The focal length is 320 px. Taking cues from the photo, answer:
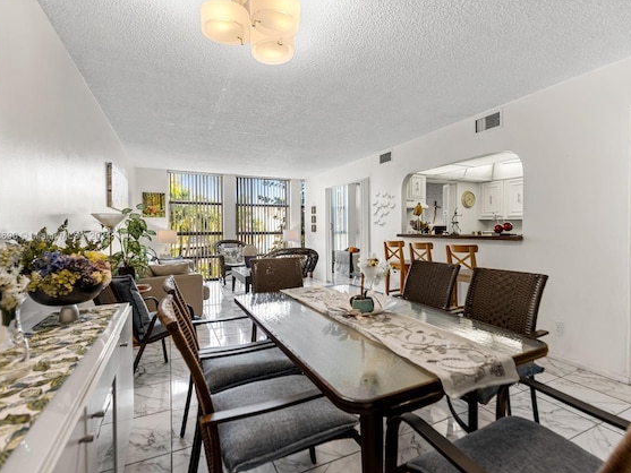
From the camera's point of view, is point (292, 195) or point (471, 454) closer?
point (471, 454)

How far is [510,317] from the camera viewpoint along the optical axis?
5.93 ft

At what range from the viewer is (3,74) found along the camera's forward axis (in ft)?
5.07

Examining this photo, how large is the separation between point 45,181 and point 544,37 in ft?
11.2

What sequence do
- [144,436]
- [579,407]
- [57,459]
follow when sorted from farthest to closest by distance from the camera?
[144,436] > [579,407] > [57,459]

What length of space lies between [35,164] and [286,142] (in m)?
3.47

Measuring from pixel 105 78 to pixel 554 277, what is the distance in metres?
4.45

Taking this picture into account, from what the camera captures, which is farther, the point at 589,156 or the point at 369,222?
the point at 369,222

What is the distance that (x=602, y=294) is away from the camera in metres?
2.62

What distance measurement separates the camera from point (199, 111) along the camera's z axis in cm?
370

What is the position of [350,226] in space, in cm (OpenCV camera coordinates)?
(85, -23, 766)

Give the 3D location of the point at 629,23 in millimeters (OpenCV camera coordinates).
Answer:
(2044, -1390, 2026)

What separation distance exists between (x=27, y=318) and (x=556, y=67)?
397 cm

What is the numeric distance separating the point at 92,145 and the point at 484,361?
3741 millimetres

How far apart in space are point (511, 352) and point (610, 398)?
5.66 ft

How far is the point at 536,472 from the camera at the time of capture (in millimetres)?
1020

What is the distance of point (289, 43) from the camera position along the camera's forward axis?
6.69 ft

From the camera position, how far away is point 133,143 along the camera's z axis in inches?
202

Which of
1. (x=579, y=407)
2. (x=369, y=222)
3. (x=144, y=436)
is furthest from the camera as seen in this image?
(x=369, y=222)

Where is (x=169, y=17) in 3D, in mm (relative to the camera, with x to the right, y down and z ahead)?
(-904, -1363, 2055)

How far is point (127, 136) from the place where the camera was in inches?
187

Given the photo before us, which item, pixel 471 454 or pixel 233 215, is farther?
pixel 233 215

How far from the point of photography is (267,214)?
8795 millimetres
